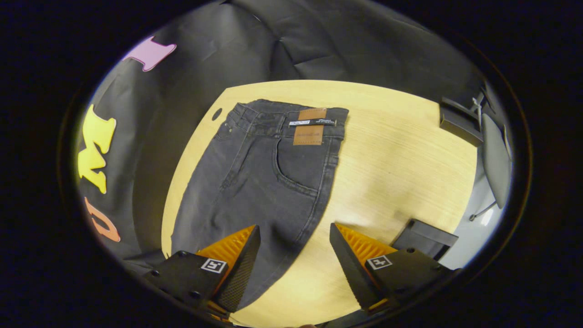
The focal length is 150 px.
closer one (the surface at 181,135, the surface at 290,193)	surface at 290,193
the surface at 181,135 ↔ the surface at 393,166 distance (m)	0.679
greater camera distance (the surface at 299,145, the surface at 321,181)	surface at 299,145
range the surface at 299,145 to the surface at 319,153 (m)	0.032
